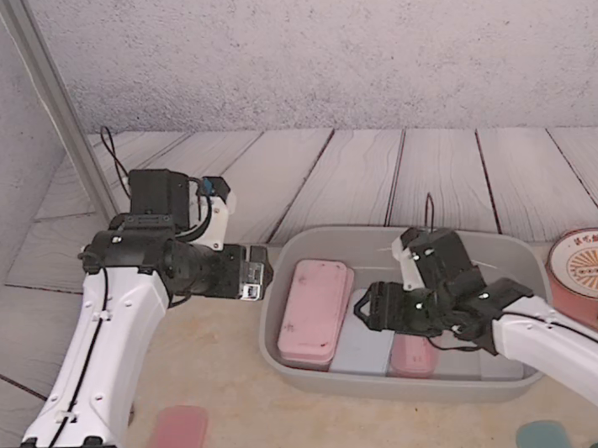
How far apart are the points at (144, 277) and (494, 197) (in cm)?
76.3
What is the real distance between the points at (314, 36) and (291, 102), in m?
0.126
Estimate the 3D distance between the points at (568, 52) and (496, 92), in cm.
12.3
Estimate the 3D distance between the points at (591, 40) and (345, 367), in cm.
63.1
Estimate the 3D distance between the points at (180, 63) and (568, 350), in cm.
74.6
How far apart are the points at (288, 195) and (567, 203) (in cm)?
52.5
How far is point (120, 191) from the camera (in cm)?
117.3
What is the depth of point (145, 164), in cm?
113.0
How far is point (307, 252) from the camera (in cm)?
111.1
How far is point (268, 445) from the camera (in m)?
0.968
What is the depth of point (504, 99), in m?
1.043
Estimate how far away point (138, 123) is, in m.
1.064
